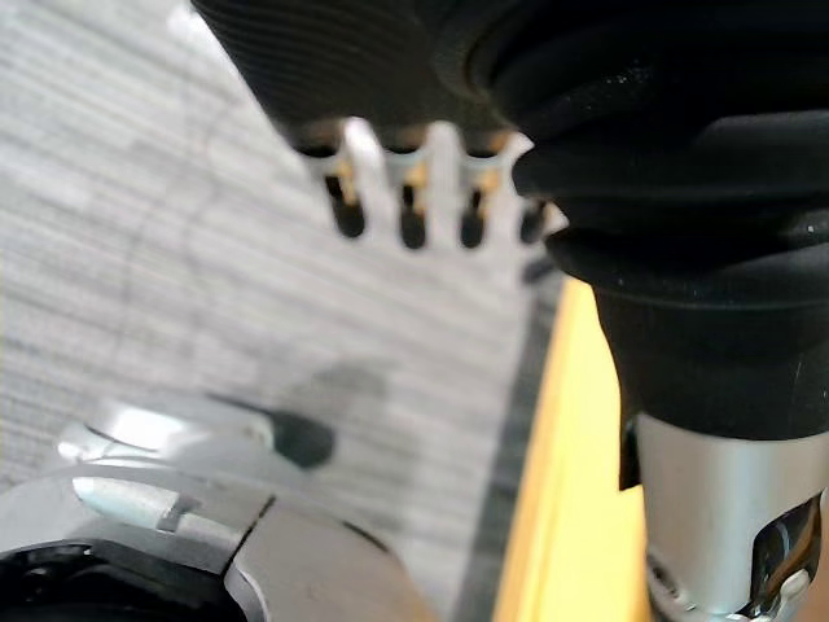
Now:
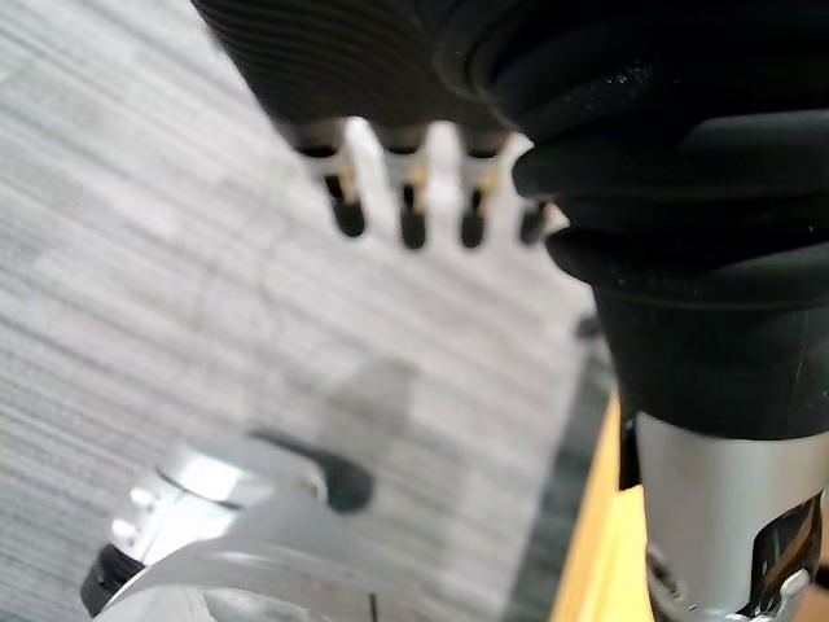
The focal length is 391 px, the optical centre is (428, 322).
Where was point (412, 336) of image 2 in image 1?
[356, 292]
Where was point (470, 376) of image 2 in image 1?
[418, 326]
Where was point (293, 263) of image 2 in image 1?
[223, 227]
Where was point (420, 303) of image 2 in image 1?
[361, 260]
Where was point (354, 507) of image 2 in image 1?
[314, 460]
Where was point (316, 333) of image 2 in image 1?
[257, 297]
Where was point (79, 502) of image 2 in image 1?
hidden
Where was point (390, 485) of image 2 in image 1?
[348, 436]
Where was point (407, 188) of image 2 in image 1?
on the gripper
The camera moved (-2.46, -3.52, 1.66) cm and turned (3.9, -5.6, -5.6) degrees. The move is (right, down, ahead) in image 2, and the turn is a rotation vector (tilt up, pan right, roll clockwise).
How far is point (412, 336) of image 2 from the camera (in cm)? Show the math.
In image 1: (356, 292)
Lens distortion: small
With the camera's turn undone = (356, 292) rotated by (-3.9, 5.6, 5.6) degrees = (397, 314)
Shift in y = 314 - 336 = -22 px
Pixels from centre = 314 - 322 = -8 px
Depth = (focal length * move down - pixels from centre * move ahead) / shift = (391 * (-3.52) - (-8) * 1.66) / (-22) = (-1376.32 - (-13.28)) / (-22) = -1363.04 / (-22) = 62.0 cm
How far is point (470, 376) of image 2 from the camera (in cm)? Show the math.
In image 1: (418, 326)
Lens distortion: small
With the camera's turn undone = (418, 326) rotated by (-3.9, 5.6, 5.6) degrees = (455, 354)
Shift in y = 354 - 376 = -22 px
Pixels from centre = 354 - 322 = 32 px
Depth = (focal length * move down - pixels from centre * move ahead) / shift = (391 * (-3.52) - 32 * 1.66) / (-22) = (-1376.32 - 53.12) / (-22) = -1429.44 / (-22) = 65.0 cm
